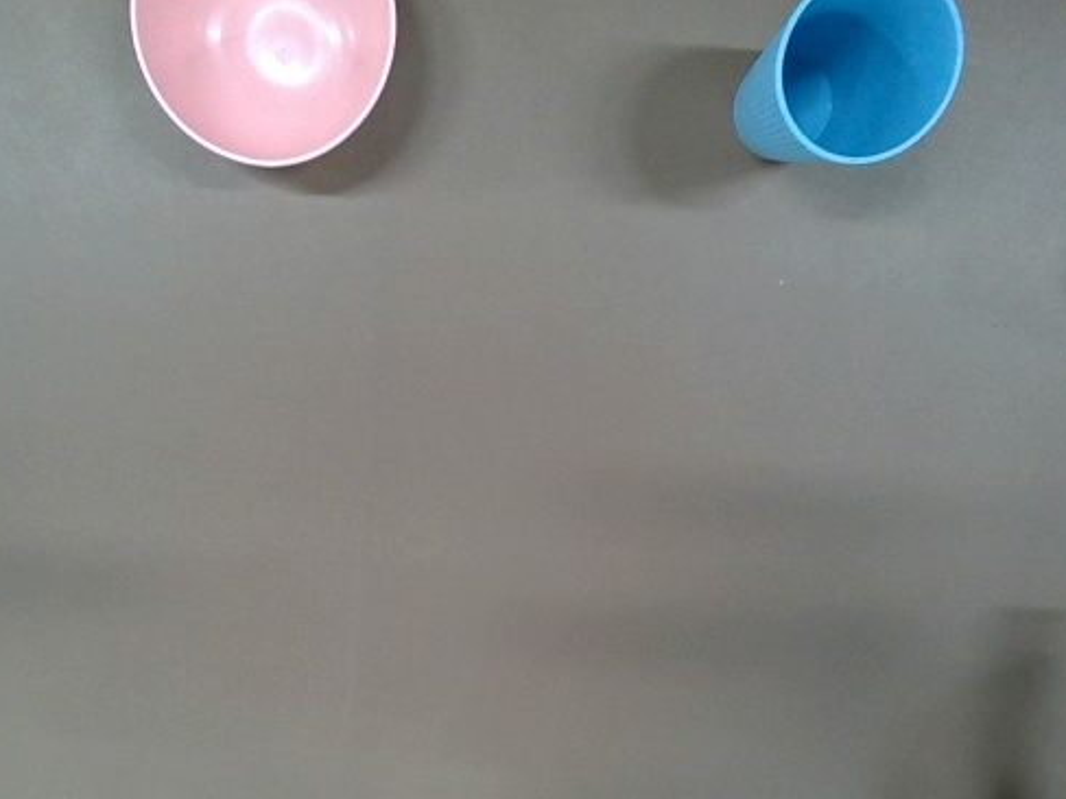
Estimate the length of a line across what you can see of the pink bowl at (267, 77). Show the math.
Actual span ≈ 12.3 cm
Edge pixels: (147, 80), (385, 80)
Span in pixels = 385 − 147 = 238 px
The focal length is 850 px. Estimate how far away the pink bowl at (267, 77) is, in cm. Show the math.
Depth = focal length × actual span / span in pixels = 850 × 12.3 / 238 = 43.9 cm
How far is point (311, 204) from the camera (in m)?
0.50
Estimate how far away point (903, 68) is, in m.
0.41
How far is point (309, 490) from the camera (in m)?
0.55
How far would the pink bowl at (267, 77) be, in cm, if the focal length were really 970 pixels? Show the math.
Depth = focal length × actual span / span in pixels = 970 × 12.3 / 238 = 50.1 cm
